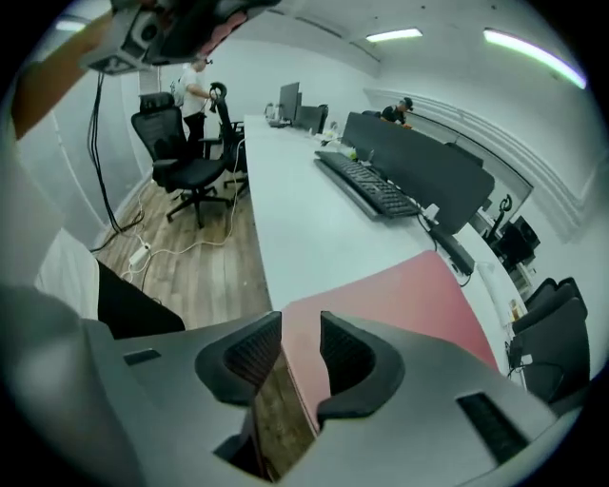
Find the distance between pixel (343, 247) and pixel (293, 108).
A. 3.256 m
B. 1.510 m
B.
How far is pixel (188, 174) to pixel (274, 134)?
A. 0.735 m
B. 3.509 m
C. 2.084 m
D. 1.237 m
A.
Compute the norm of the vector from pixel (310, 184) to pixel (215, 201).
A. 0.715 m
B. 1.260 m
B.
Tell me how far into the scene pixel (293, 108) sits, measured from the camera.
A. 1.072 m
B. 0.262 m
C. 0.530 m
A.
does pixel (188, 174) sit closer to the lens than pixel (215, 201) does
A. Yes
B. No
A.
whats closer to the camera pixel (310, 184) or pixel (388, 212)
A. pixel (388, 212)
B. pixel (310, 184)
A.
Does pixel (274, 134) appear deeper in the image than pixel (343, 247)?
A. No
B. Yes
B.
